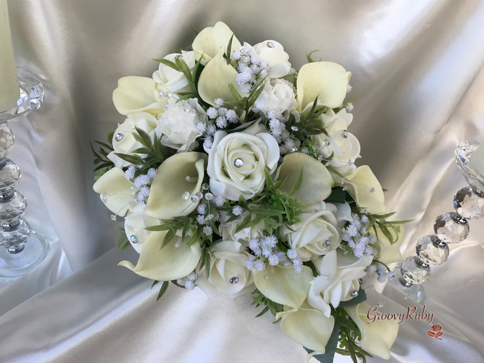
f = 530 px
Would you mind estimating how wide the white rose at (241, 161) is?

about 7.4 centimetres

narrower than 9.2 centimetres, the faceted crystal bead at (432, 250)?

yes

Next: overall length of the cream calla lily at (165, 258).

about 8.1 centimetres

